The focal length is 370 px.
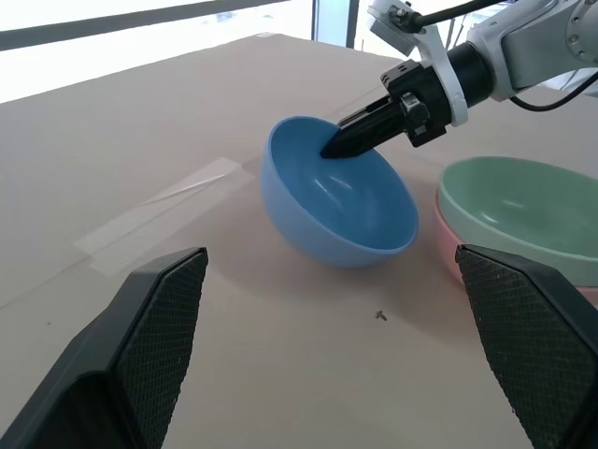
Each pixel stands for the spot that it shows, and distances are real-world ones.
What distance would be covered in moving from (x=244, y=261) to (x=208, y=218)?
6.9 cm

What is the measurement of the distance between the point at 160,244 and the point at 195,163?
13.5 centimetres

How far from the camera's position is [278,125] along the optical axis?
27.6cm

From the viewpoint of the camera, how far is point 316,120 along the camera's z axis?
0.305 m

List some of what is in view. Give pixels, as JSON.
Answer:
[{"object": "pink bowl", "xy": [448, 245]}]

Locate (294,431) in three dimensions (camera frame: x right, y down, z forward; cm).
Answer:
(-0.3, 11.1, 19.8)

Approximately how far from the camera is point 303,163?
0.317 m

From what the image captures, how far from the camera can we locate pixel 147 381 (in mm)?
66

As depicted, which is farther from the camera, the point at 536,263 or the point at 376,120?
the point at 376,120

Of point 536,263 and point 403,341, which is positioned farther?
point 403,341

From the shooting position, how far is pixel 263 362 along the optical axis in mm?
230

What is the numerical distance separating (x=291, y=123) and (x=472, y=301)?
22.8cm

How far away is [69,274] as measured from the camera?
0.288m

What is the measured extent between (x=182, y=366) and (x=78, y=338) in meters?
0.026

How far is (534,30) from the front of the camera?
0.823 ft

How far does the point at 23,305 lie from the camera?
0.265 meters

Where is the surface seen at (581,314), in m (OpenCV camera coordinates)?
(0.049, 0.015, 0.063)

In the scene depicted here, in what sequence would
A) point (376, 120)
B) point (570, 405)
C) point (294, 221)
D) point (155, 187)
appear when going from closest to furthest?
point (570, 405) → point (294, 221) → point (376, 120) → point (155, 187)
